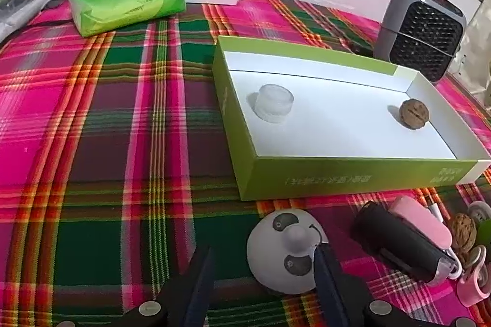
versus the grey panda-face dome, the translucent jar in camera depth: farther
In image terms, the vertical direction the grey panda-face dome must move to reach the translucent jar is up.
